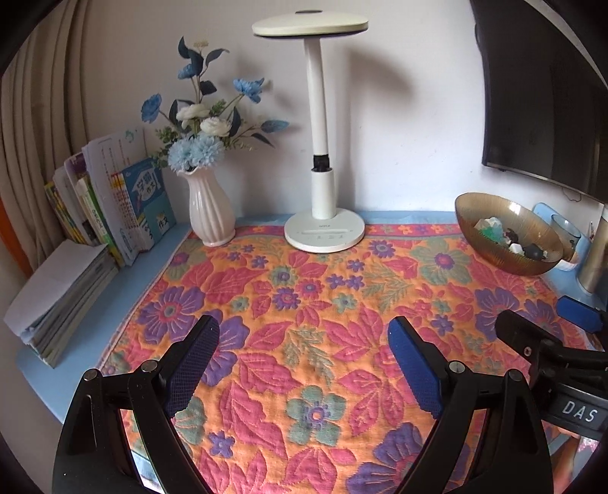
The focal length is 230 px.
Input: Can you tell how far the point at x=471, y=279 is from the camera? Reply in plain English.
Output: Its depth is about 30.2 cm.
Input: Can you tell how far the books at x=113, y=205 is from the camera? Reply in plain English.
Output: Its depth is about 38.4 cm.
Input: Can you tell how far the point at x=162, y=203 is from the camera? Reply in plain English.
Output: Its depth is about 53.3 cm.
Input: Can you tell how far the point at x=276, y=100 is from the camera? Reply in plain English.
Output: Its depth is about 41.6 cm.
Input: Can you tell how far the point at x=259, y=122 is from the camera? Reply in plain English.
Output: Its depth is about 43.0 cm.
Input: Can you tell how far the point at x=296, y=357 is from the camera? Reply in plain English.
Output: Its depth is about 24.2 cm.
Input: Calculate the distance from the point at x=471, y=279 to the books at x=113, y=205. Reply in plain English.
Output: The distance is about 70.8 cm.
